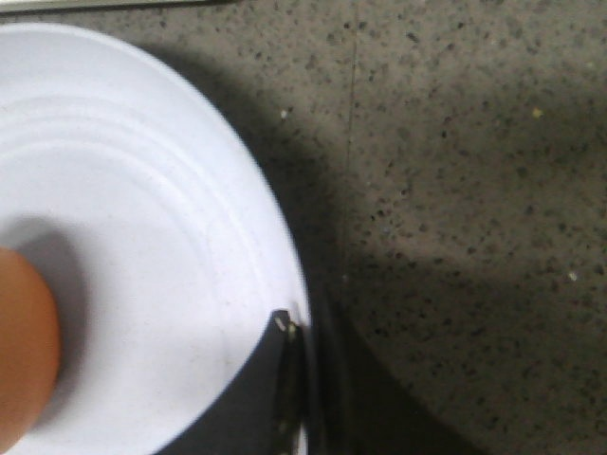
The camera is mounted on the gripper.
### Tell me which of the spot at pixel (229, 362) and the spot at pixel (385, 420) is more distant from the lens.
spot at pixel (229, 362)

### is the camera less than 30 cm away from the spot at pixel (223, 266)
yes

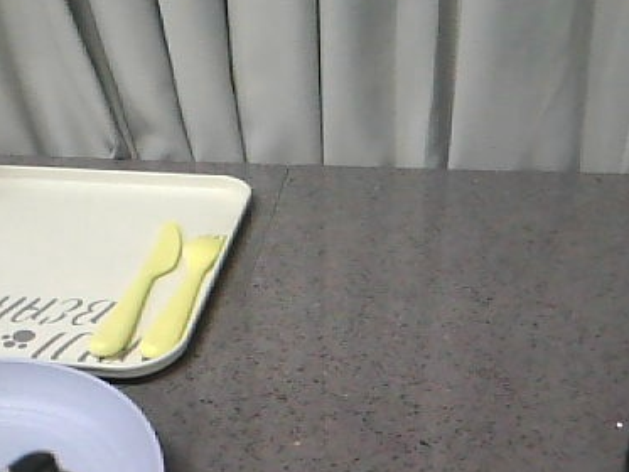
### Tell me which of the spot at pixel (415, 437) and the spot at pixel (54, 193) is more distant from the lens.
spot at pixel (54, 193)

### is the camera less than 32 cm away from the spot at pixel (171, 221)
no

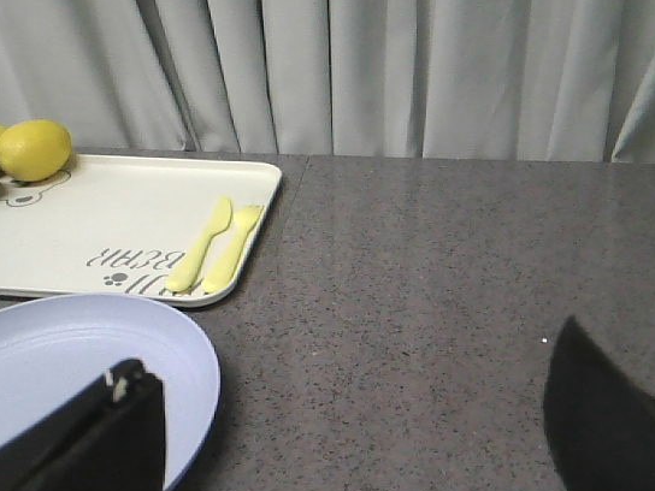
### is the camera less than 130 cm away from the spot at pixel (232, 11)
yes

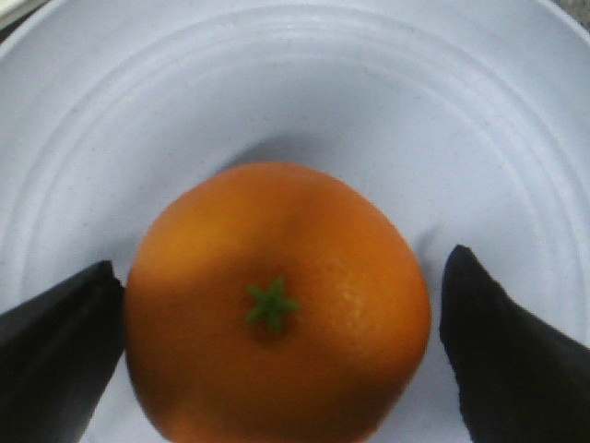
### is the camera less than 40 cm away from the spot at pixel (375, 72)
yes

